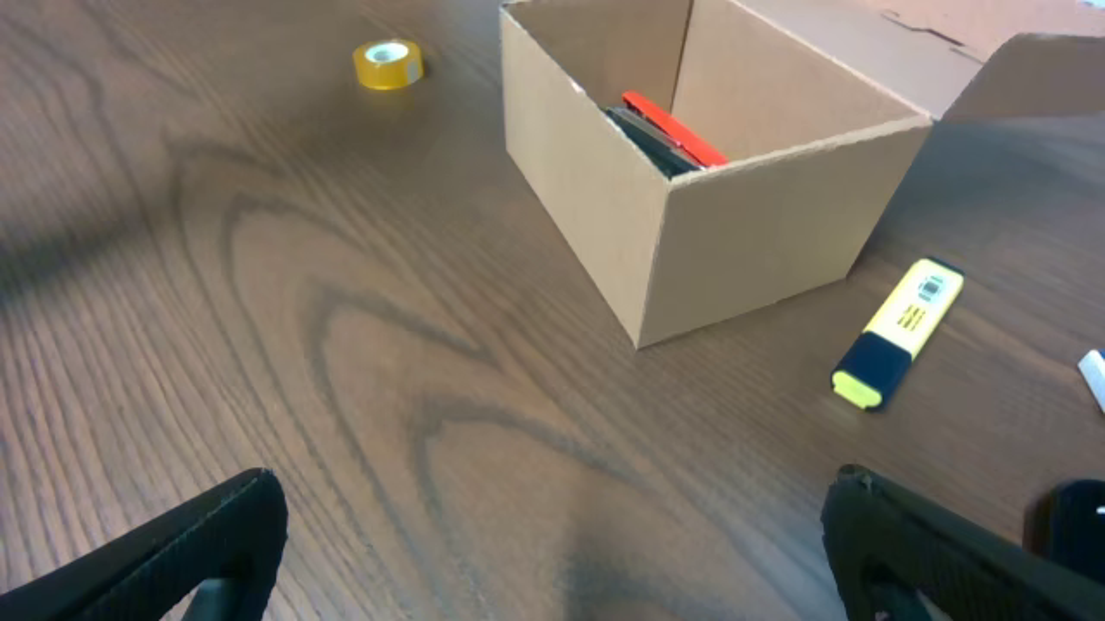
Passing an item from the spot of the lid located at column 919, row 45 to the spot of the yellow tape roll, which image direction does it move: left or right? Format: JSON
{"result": "left"}
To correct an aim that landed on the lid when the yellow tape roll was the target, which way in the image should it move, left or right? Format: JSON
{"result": "left"}
